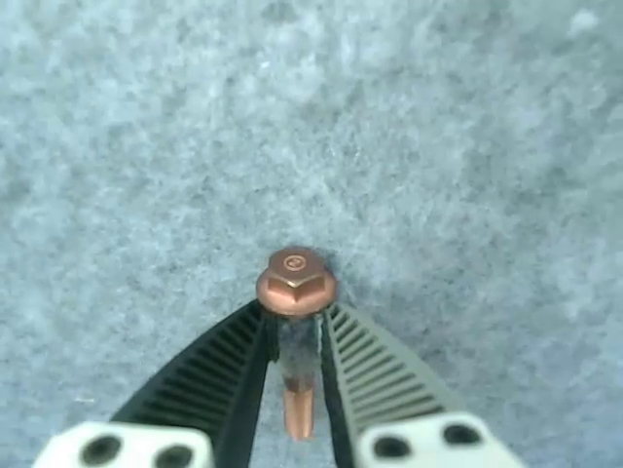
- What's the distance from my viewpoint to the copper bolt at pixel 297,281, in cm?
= 10.8
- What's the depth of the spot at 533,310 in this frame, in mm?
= 127
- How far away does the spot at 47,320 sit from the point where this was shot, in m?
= 0.133
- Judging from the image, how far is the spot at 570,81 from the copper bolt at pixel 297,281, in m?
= 0.073
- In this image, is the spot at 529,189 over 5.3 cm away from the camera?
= Yes
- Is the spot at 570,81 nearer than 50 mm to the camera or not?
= No
